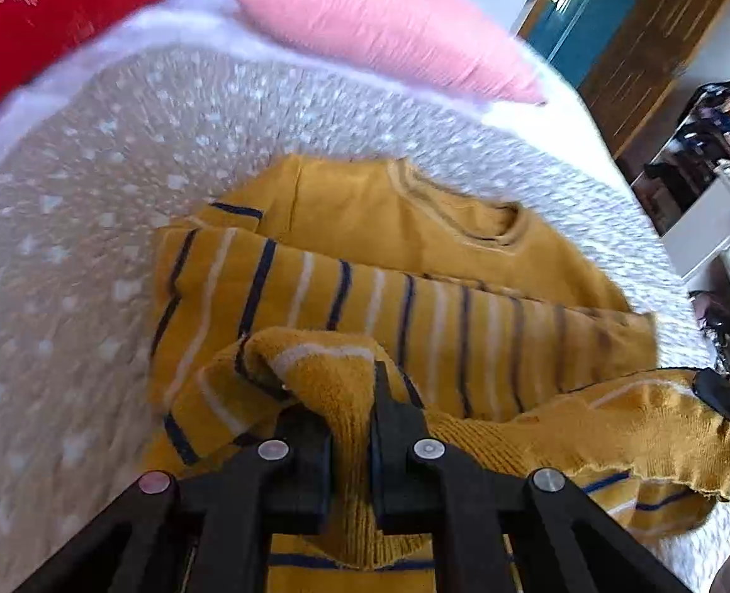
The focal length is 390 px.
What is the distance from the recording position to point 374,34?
1.133 ft

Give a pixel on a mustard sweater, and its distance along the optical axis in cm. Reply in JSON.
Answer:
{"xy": [416, 240], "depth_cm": 26.9}

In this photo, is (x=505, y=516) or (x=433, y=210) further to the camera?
(x=433, y=210)

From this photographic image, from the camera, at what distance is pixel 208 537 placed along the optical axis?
0.172 ft

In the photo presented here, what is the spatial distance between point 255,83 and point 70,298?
0.845 ft

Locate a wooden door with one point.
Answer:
(668, 29)

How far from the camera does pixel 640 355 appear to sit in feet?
0.799

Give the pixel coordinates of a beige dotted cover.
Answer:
[7,321]

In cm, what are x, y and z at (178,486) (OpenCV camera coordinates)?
(-3.7, 3.9, 6.5)

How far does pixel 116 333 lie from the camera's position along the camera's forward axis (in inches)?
6.16

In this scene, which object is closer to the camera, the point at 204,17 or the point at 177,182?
the point at 177,182

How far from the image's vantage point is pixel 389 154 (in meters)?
0.319

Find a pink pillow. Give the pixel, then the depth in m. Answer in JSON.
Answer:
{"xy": [386, 18], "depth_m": 0.328}

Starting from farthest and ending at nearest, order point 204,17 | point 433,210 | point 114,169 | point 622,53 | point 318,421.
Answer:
point 622,53 → point 204,17 → point 433,210 → point 114,169 → point 318,421

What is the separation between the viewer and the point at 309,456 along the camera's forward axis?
0.080m

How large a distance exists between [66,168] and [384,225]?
0.225 meters

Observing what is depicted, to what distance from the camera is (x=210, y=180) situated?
0.747 ft

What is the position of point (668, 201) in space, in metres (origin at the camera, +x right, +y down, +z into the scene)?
(1.773, -0.512, 1.692)

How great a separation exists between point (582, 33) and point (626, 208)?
283.3cm

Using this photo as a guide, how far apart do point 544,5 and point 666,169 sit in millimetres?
1438

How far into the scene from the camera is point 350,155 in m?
0.296
